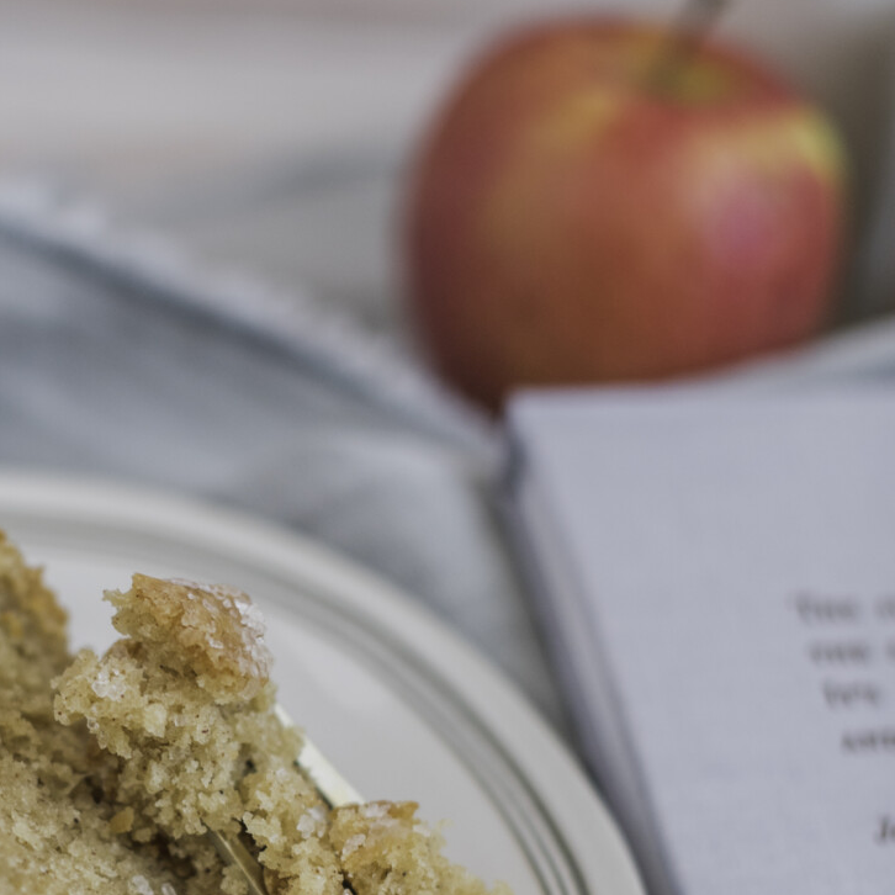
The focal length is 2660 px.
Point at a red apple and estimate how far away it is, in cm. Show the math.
Location: (619, 211)
Edge pixels: (406, 252), (845, 171)
Size in pixels = sqrt((845 - 406)**2 + (252 - 171)**2) = 446 px
Actual size ~ 7.6 cm
Distance from the camera = focal length * actual size / size in pixels = 2660 * 7.6 / 446 = 45.3 cm
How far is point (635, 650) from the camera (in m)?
0.378
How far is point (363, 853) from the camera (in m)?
0.330
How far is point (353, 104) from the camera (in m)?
0.580
